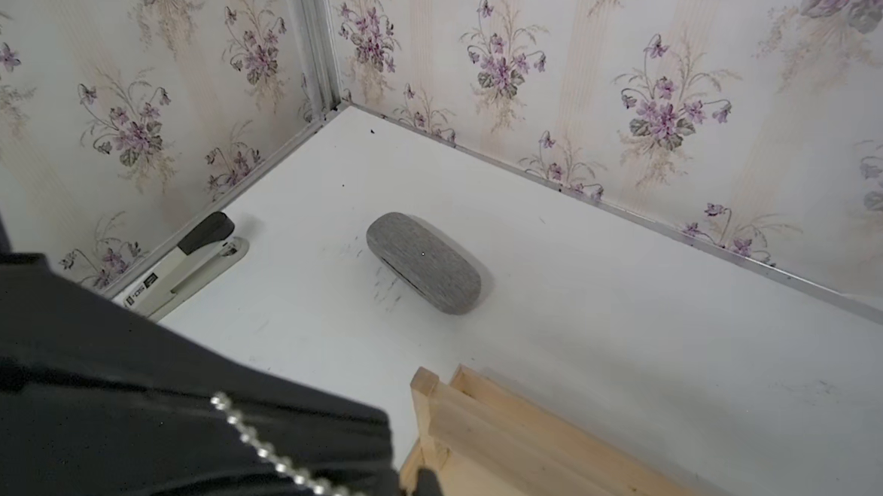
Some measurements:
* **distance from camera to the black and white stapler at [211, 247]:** 0.623 m
